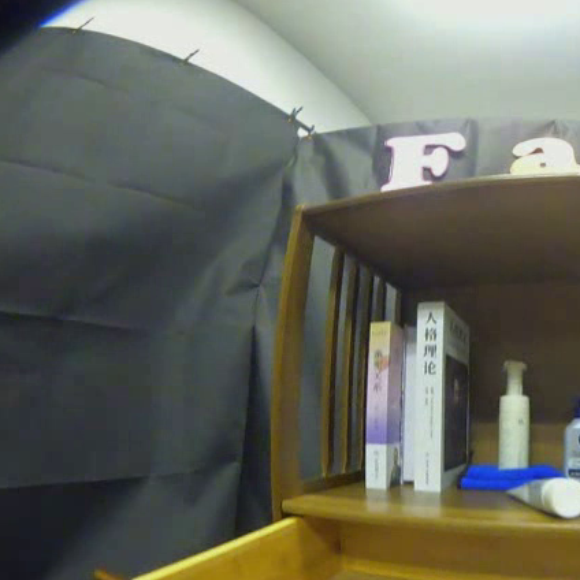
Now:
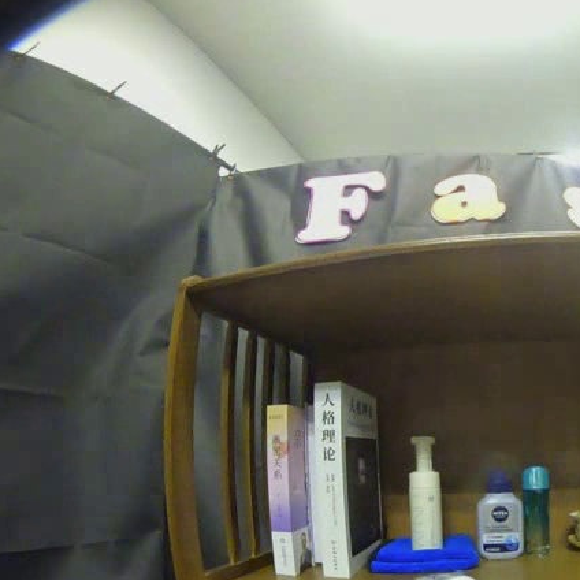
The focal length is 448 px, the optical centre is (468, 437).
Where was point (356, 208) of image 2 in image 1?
[437, 166]
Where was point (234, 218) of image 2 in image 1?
[317, 173]
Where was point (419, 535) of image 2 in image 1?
[506, 456]
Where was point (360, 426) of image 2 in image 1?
[457, 348]
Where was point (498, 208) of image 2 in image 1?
[576, 169]
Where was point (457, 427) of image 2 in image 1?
[546, 359]
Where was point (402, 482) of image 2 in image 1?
[493, 406]
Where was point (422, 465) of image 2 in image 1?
[512, 390]
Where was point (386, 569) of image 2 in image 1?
[474, 486]
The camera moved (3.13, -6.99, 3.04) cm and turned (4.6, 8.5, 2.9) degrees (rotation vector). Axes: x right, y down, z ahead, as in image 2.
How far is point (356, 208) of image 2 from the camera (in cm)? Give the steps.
In image 1: (437, 166)
Lens distortion: too large to triangulate
Depth ≈ 134.4 cm
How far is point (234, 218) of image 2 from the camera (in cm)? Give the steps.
In image 1: (317, 173)
Lens distortion: too large to triangulate
Depth ≈ 120.3 cm
